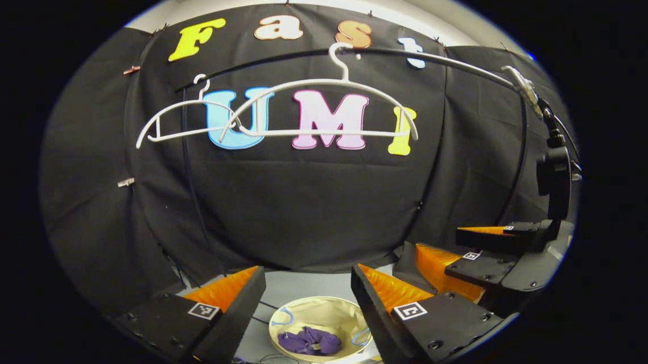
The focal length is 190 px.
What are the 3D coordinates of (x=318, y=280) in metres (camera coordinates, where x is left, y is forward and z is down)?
(0.024, 1.051, 0.748)

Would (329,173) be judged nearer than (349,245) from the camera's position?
Yes

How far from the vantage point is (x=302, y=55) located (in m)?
0.25

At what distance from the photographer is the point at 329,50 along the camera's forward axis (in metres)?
0.23

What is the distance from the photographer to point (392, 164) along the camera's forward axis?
0.94m

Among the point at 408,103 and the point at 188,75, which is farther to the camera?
the point at 408,103

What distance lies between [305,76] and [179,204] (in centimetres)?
98.0

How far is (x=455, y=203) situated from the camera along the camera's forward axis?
1.00 meters

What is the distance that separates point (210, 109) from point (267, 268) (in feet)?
3.63

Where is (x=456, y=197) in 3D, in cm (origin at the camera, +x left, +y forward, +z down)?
(-91.5, 100.1, 11.7)

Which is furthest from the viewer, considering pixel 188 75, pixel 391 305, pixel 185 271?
pixel 185 271

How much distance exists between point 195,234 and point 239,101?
0.86 meters

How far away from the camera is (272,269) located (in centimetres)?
105.8

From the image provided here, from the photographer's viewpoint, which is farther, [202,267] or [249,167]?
[202,267]

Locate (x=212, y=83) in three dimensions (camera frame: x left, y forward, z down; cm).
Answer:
(48.9, 59.0, -51.0)

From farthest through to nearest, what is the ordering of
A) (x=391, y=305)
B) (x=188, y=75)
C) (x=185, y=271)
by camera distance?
(x=185, y=271), (x=188, y=75), (x=391, y=305)

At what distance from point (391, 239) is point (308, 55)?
1311mm

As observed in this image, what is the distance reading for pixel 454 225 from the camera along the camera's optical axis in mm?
996

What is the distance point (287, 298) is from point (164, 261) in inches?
32.81

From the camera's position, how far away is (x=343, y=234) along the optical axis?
3.430ft

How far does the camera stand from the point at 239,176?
30.59 inches

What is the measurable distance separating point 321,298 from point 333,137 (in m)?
0.77

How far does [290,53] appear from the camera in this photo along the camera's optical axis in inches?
9.52
